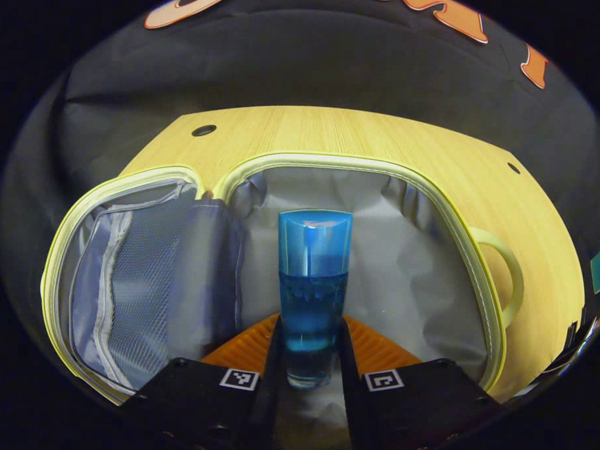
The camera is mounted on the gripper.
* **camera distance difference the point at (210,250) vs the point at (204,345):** 4.6 centimeters
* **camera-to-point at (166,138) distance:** 41.5 centimeters
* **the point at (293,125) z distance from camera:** 42.1 centimeters
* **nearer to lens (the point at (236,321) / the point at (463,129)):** the point at (236,321)
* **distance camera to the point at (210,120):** 45.3 centimeters
